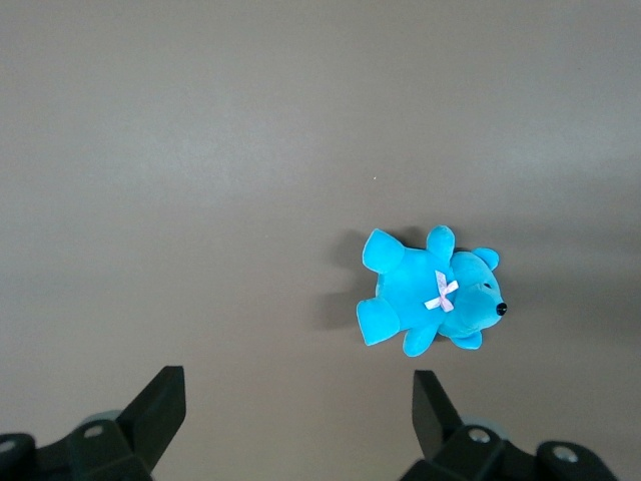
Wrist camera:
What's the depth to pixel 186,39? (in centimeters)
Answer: about 50.8 cm
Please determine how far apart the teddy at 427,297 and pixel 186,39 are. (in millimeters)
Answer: about 463 mm
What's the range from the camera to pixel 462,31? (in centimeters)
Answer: about 49.8 cm
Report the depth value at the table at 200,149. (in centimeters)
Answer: about 53.3 cm
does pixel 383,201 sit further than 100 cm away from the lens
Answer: no
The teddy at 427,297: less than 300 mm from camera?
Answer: no
